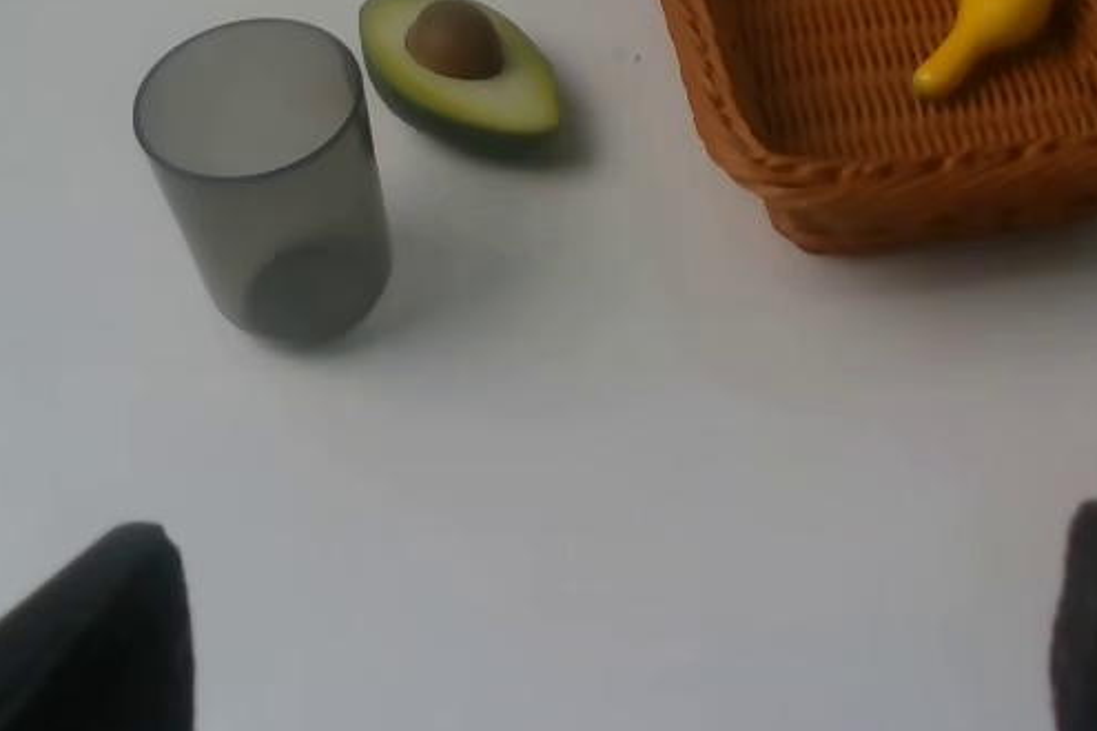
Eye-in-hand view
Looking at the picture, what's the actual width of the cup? 67 millimetres
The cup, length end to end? 111 millimetres
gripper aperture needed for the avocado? 52 millimetres
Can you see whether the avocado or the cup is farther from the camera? the avocado
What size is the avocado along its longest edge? 84 millimetres
